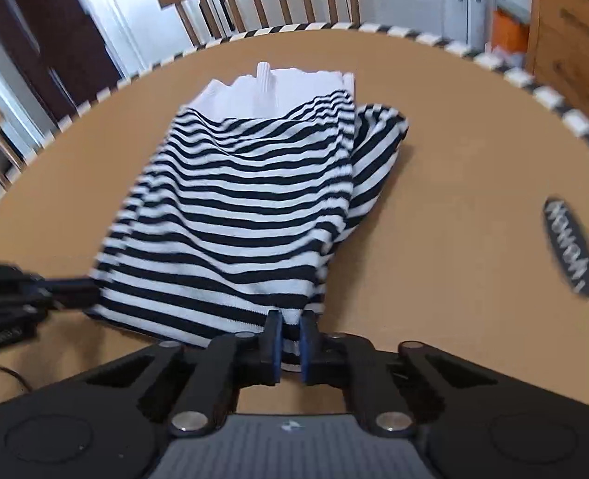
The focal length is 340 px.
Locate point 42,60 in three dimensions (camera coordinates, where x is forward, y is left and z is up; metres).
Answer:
(1.343, 1.401, 1.005)

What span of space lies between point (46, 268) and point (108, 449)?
34.0 cm

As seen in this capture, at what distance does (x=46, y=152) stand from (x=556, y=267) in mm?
677

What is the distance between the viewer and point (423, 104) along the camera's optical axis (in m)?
0.296

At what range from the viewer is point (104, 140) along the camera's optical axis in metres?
0.411

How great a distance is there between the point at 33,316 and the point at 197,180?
0.550 ft

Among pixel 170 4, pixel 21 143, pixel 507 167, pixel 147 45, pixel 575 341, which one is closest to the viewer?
pixel 575 341

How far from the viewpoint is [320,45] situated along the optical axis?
412 millimetres

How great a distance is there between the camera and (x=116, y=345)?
0.728 feet

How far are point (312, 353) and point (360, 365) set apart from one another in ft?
0.064

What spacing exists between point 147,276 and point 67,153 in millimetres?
348

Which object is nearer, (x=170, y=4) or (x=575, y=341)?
(x=575, y=341)

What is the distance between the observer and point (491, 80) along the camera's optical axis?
0.982 ft

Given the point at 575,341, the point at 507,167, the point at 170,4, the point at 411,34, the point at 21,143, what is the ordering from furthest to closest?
the point at 21,143, the point at 170,4, the point at 411,34, the point at 507,167, the point at 575,341

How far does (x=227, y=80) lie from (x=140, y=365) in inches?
16.17

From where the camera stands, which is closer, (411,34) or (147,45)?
(411,34)

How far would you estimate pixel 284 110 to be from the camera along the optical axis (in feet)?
1.041

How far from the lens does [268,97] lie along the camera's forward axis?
0.329 m

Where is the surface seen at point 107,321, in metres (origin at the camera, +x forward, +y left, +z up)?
(0.221, 0.137, -0.060)

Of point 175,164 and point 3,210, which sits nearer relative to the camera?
point 175,164

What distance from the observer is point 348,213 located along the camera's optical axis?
0.222 meters

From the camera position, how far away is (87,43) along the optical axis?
1.372 metres

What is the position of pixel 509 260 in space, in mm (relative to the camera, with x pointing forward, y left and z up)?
(192, -139, -13)
